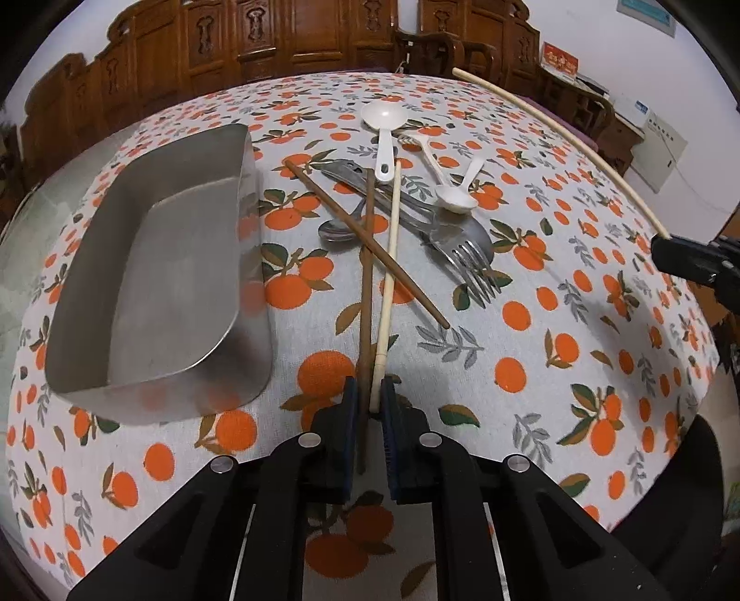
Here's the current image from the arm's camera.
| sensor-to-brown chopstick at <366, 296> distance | 6.2 in |
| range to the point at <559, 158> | 12.3 in |
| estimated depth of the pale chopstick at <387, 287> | 6.3 in |
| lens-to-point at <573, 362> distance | 5.7 in |
